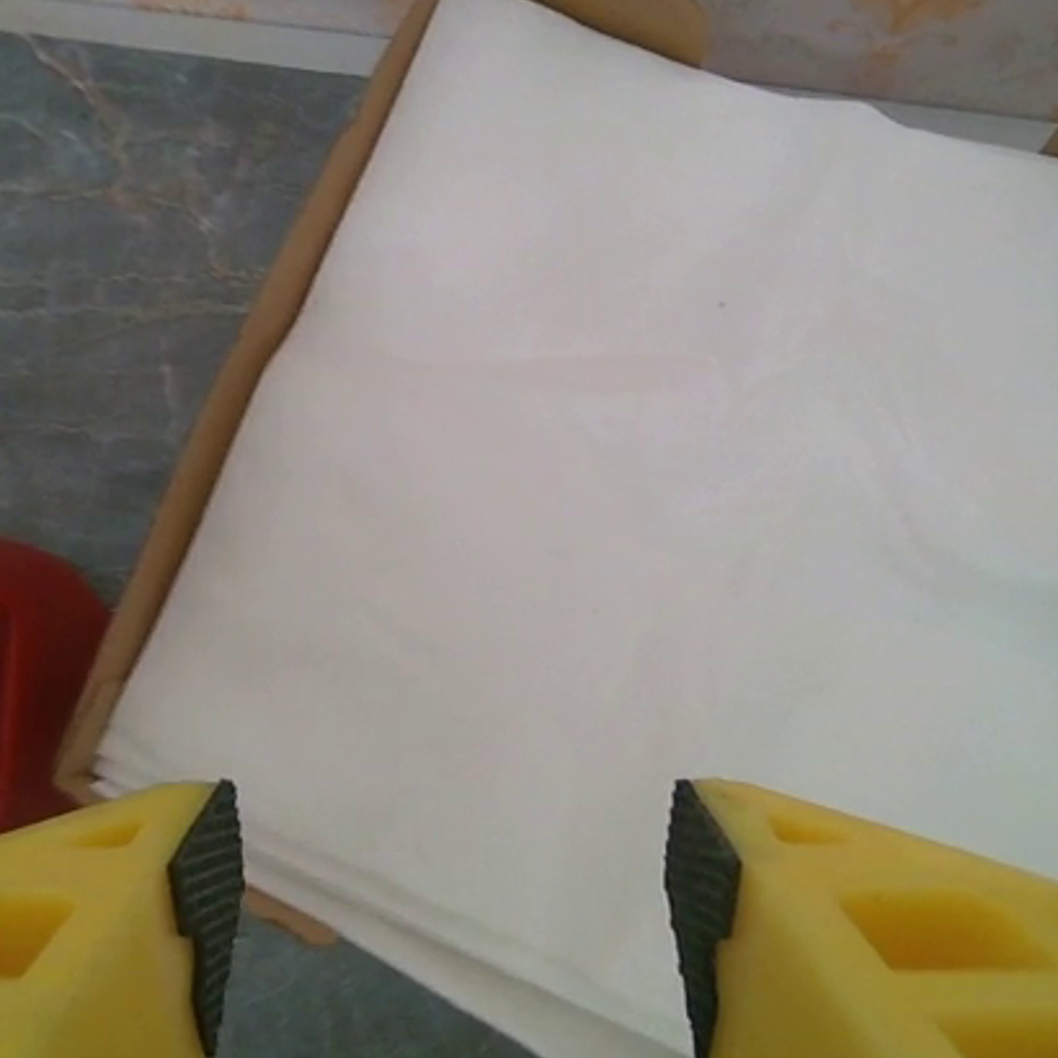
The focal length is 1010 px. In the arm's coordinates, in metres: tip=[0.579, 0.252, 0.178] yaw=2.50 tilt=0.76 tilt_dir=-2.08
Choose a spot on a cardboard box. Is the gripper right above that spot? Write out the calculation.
Cardboard box: at (272, 326)
Going straight down, the gripper lands at: (521, 789)
Offset right in the picture ≈ -0.053 m
Offset up in the picture ≈ 0.099 m
Picture right, in the arm's axes = (cos(yaw), sin(yaw)) = (cos(2.50), sin(2.50)) = (-0.801, 0.598)
Picture up, in the arm's axes = (-sin(yaw), cos(yaw)) = (-0.598, -0.801)
Move = offset right × picture right + offset up × picture up = -0.053 × (-0.801, 0.598) + 0.099 × (-0.598, -0.801) = (-0.017, -0.111) m
Goal = tip + move = (0.579, 0.252) + (-0.017, -0.111) = (0.562, 0.141) m
Distance to move = √((-0.017)² + (-0.111)²) = 0.112 m
Lined up (within 0.02 m)? 0.112 ≥ 0.02, so no
